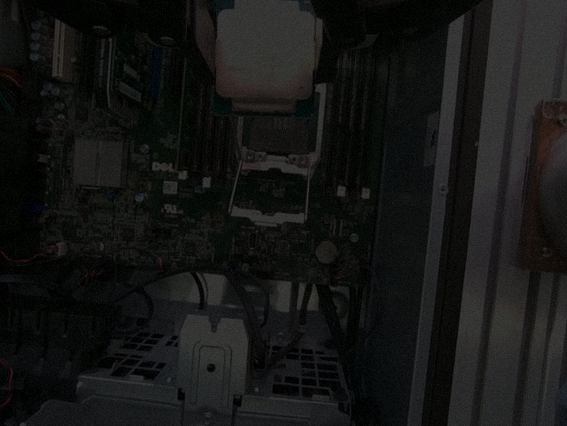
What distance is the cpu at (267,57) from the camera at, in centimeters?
14.9

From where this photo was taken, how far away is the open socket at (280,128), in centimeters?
31.0

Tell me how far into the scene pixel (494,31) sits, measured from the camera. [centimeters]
32.4

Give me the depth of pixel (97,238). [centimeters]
32.2

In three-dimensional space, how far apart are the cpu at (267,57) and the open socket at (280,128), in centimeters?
16.1

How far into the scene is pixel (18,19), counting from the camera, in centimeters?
31.0

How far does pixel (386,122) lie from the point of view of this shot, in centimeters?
30.5

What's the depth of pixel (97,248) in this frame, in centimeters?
32.2

